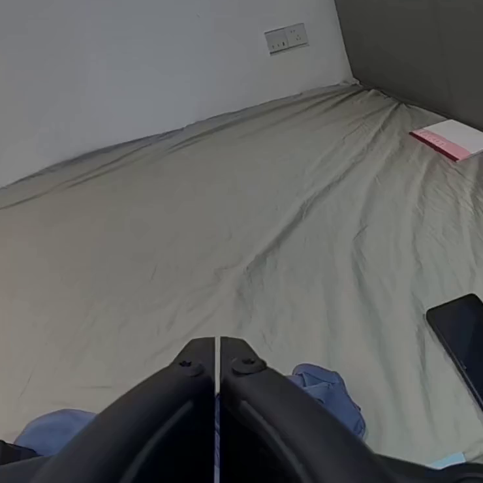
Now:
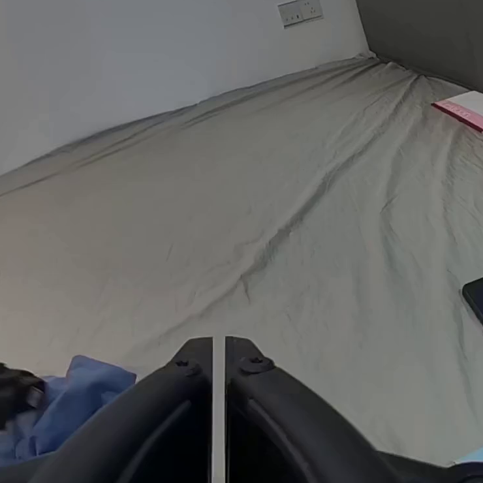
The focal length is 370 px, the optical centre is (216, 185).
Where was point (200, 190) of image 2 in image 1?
[184, 215]
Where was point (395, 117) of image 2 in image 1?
[373, 145]
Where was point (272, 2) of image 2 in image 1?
[259, 29]
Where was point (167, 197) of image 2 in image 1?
[152, 221]
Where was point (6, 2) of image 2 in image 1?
[0, 21]
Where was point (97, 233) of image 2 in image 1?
[84, 254]
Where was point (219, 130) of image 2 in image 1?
[204, 155]
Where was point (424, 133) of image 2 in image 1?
[400, 161]
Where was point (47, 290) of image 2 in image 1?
[35, 308]
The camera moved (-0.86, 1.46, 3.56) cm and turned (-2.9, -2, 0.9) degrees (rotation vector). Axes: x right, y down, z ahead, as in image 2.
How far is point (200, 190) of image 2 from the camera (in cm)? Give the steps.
Match in image 1: (184, 215)
Lens distortion: small
Corrected for the turn = (184, 215) rotated by (2.9, 2, -0.9) degrees = (197, 197)
Disparity in y = 197 - 190 = 7 px, too small to triangulate
Depth ≈ 81.2 cm
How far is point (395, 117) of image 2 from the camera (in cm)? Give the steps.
Match in image 1: (373, 145)
Lens distortion: too large to triangulate
Depth ≈ 82.6 cm
